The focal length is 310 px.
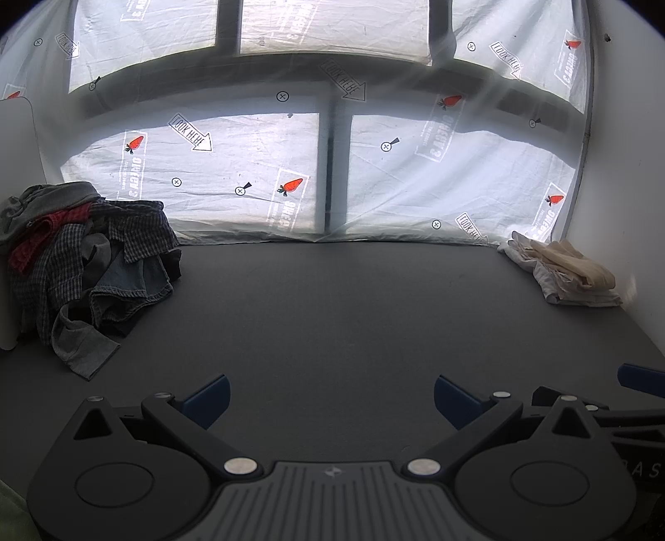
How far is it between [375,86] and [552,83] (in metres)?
0.57

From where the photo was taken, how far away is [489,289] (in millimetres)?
677

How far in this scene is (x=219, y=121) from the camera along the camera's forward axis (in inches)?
25.56

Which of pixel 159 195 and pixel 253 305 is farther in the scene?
pixel 159 195

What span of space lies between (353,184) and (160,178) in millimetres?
544

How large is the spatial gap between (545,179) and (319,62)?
2.478 ft

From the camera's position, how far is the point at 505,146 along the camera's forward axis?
2.339 feet

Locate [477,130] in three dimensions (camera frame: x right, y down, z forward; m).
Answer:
(0.399, -0.473, 0.689)

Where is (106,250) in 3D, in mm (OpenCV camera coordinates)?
(-448, -104, 489)

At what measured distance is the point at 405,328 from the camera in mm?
548

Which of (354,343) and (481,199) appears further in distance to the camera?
(481,199)

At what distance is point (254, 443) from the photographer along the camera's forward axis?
348 millimetres

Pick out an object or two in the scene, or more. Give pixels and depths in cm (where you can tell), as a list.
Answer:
- dark grey table (332, 312): 57.9 cm
- white wall (623, 166)
- white board (20, 141)
- white printed sheet (332, 166): 74.5 cm

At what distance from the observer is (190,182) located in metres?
0.75

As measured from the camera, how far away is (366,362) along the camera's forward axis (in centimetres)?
47.6

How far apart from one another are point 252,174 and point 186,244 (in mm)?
281

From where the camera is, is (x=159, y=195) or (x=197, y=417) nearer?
(x=197, y=417)

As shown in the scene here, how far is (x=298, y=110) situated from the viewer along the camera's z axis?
650 mm
